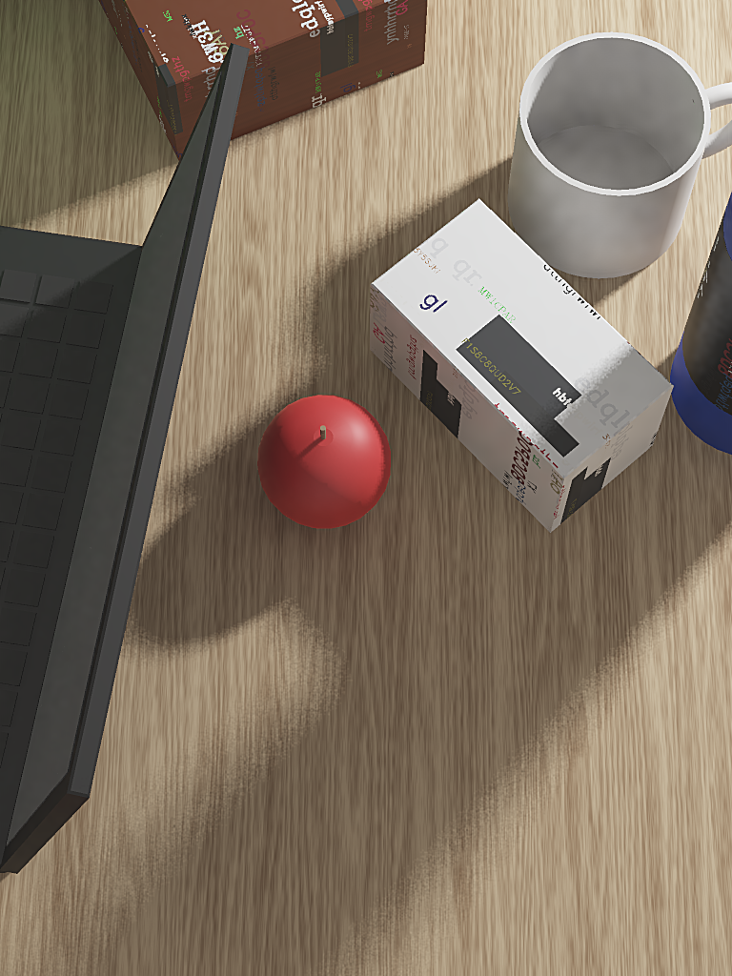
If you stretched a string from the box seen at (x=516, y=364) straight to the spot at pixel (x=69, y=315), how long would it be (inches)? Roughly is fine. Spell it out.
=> Nine inches.
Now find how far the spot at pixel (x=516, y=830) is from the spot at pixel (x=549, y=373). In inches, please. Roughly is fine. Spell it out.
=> Eight inches.
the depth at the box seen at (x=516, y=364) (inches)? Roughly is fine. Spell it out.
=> Thirty-four inches.
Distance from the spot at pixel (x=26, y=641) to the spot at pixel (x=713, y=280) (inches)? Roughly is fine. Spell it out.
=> Fourteen inches.
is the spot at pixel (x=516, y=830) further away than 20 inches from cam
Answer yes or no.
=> Yes.
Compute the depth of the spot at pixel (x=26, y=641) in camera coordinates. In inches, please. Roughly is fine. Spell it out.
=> Thirty-five inches.
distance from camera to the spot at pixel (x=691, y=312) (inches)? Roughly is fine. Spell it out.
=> Thirty-five inches.
